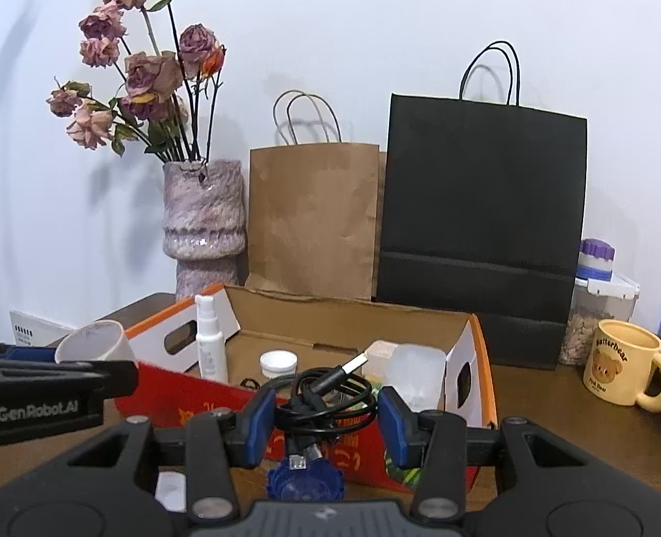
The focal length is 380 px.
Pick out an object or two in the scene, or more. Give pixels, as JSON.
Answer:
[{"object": "coiled black cable", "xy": [326, 397]}]

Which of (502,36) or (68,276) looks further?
(68,276)

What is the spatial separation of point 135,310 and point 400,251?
0.451m

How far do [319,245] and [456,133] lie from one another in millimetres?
242

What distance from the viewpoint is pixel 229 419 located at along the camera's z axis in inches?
3.82

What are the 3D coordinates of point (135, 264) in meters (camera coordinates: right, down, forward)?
(-0.415, -0.015, 0.747)

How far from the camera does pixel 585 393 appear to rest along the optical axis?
0.372m

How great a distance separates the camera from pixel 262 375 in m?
0.416

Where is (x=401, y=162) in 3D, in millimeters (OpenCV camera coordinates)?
(86, -131, 456)

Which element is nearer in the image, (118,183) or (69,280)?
(118,183)

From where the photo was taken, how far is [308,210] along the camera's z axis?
1.790 feet

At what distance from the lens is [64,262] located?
0.821 metres

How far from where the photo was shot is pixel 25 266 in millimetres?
885

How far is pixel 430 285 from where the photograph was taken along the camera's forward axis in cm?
47.0

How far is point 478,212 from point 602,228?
0.829ft

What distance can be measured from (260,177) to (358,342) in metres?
0.296

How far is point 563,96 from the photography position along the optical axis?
46.5cm
